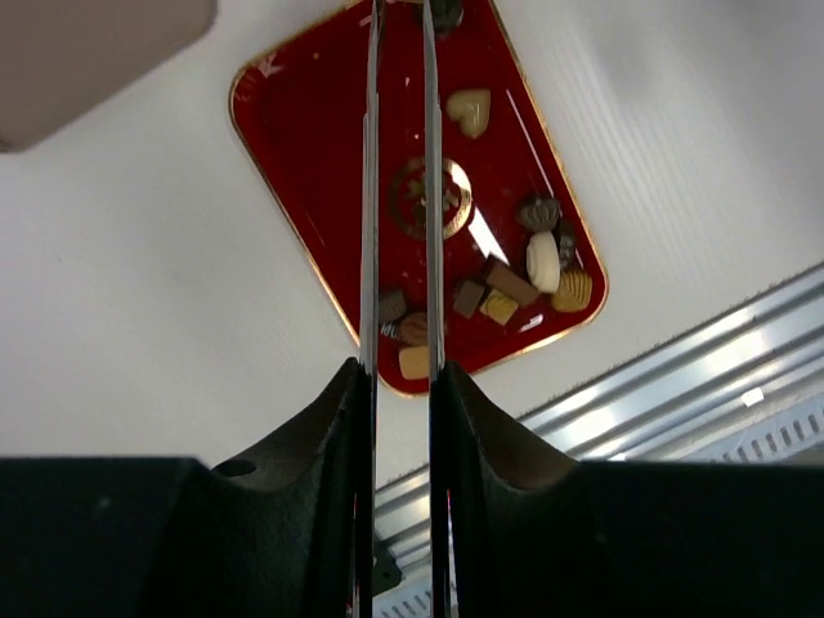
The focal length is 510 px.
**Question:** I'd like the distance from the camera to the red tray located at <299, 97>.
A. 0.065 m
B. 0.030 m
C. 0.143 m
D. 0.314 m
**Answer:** D

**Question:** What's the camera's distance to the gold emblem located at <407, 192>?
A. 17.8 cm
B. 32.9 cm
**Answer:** B

